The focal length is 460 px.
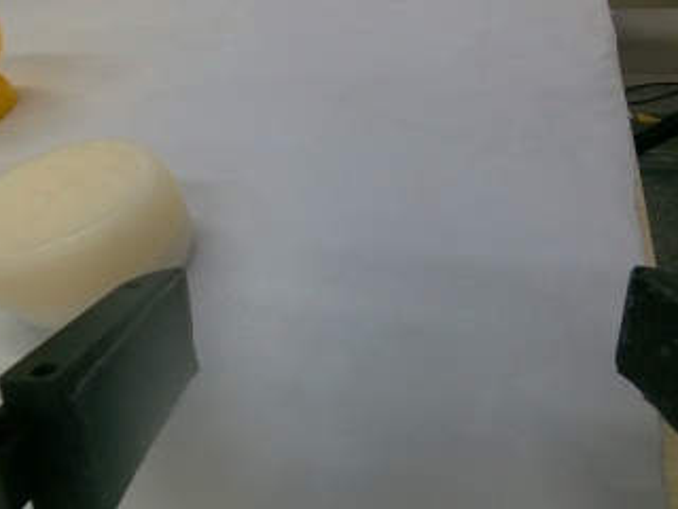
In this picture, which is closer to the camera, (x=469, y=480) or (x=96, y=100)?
(x=469, y=480)

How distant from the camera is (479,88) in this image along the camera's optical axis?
0.756 feet

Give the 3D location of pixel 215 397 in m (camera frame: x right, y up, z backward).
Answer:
(-0.035, -0.041, -0.134)

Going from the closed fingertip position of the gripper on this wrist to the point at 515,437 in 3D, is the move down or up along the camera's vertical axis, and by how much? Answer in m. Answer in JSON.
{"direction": "down", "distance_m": 0.040}

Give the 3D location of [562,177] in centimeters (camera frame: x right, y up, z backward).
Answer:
(8.9, 3.1, -17.7)

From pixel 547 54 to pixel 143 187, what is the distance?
22.1 cm

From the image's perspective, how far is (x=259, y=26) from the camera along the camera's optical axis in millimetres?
320

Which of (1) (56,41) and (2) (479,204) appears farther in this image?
(1) (56,41)

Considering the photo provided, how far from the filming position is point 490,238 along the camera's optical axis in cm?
16.1

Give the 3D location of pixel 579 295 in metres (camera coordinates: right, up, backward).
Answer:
(0.075, -0.013, -0.140)

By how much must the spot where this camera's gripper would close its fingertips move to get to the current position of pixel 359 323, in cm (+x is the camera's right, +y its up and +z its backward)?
(-0.8, -1.5, -3.2)

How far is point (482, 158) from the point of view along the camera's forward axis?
19.2 cm

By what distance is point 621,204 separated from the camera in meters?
0.163

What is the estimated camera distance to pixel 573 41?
0.829 feet

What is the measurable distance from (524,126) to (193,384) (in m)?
0.172

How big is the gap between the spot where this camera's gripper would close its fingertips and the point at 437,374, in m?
0.035

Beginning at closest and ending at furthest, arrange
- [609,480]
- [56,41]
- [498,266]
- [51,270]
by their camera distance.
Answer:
[609,480]
[51,270]
[498,266]
[56,41]

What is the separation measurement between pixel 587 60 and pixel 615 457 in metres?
0.209

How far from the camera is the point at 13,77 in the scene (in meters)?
0.310

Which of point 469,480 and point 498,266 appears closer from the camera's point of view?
point 469,480

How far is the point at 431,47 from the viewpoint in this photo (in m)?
0.267

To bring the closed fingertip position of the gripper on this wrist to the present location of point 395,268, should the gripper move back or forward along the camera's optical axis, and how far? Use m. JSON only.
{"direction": "forward", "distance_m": 0.046}

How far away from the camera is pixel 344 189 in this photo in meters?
0.189

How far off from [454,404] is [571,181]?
0.106 metres

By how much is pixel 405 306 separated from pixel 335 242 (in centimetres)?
3.8

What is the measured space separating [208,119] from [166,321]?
180mm

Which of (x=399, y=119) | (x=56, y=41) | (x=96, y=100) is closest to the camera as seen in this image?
(x=399, y=119)
